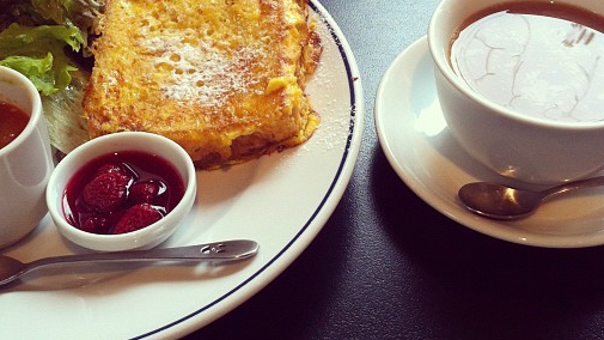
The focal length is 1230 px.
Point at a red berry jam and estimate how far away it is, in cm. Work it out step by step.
Position in the image: (122, 193)
Endpoints: (62, 206), (181, 178)
Size in pixels = √((181 - 62)² + (206 - 178)²) = 122 px
Actual size ≈ 5.4 cm
Distance = focal length × actual size / size in pixels = 1230 × 5.4 / 122 = 54.4 cm
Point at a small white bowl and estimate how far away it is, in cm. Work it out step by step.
Position in the image: (108, 149)
Endpoints: (49, 208), (195, 171)
Size in pixels = √((195 - 49)² + (208 - 171)²) = 151 px
Actual size ≈ 6.7 cm
Distance = focal length × actual size / size in pixels = 1230 × 6.7 / 151 = 54.6 cm
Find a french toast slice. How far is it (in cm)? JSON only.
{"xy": [206, 40], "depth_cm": 61.7}
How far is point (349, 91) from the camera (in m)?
0.584
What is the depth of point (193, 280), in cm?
51.6
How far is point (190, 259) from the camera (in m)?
0.520
